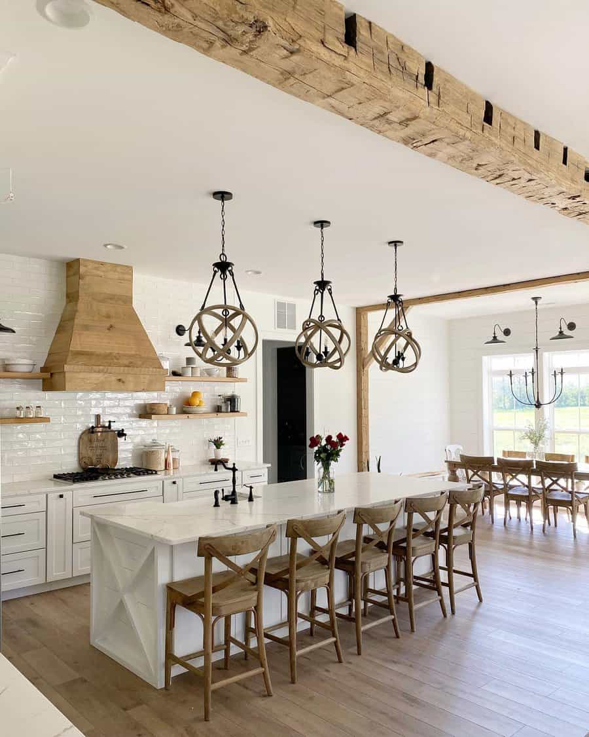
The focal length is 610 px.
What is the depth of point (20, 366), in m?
5.176
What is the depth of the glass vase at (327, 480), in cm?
453.5
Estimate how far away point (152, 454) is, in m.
5.910
